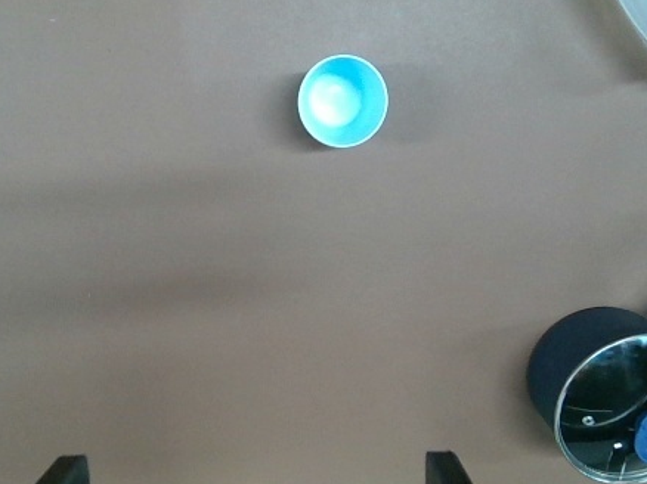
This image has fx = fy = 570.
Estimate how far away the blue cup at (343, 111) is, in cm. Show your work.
Actual span: about 8.4 cm
Edges: (343, 55), (343, 146)
Apparent span = 146 - 55 = 91 px
Depth = focal length * actual span / apparent span = 570 * 8.4 / 91 = 52.6 cm
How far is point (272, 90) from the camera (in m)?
0.560
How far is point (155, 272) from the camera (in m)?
0.608
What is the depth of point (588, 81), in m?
0.562
